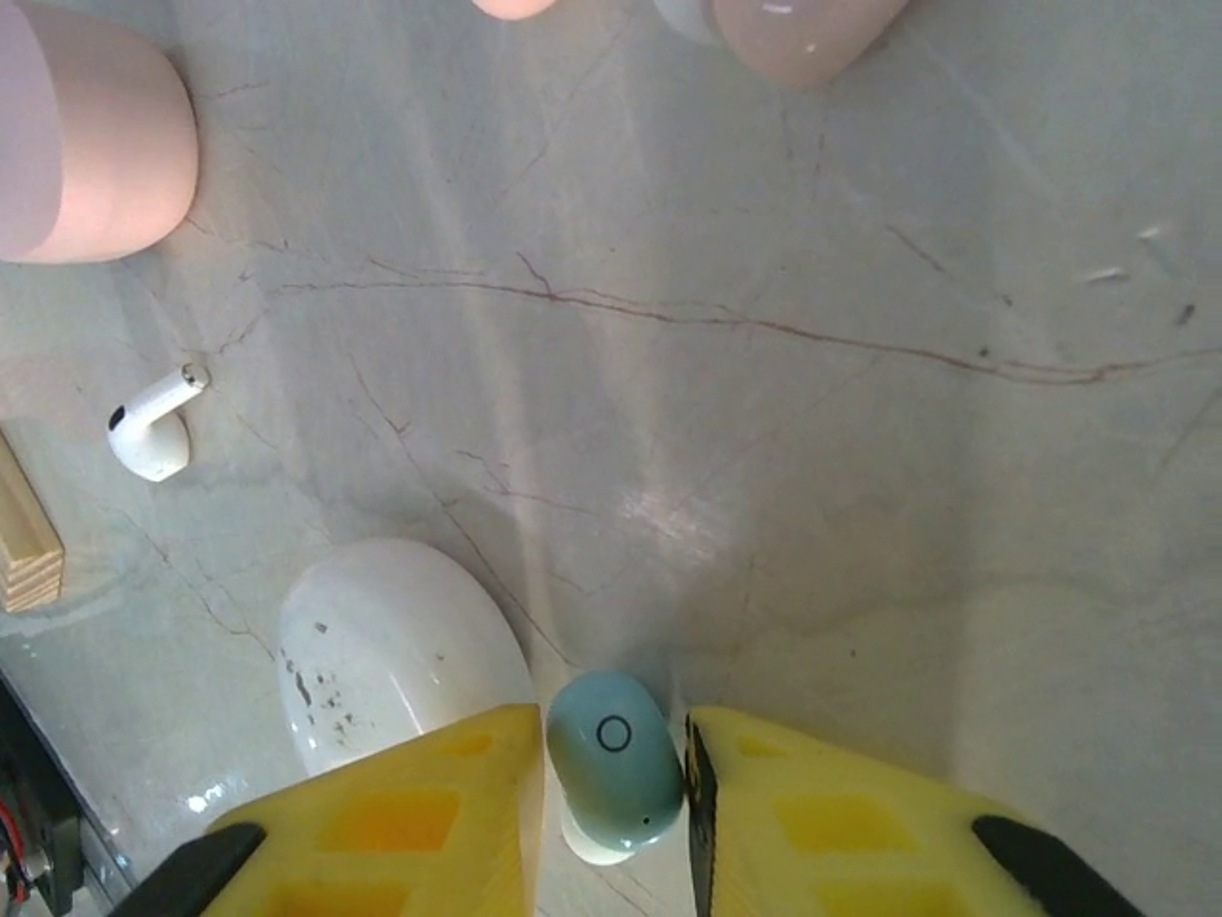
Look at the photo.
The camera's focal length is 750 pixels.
Query: I'm about to grab the light blue earbud at column 613, row 768. How wide is it?
Result: 1.5 centimeters
Query: How long is it, the light blue earbud at column 613, row 768?
Result: 2.2 centimeters
Query: distance the light blue earbud at column 613, row 768 and the marble table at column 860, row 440
Result: 4.7 centimeters
Query: Checking: how far is the pink case at column 86, row 134 from my camera right now?
Result: 12.2 centimeters
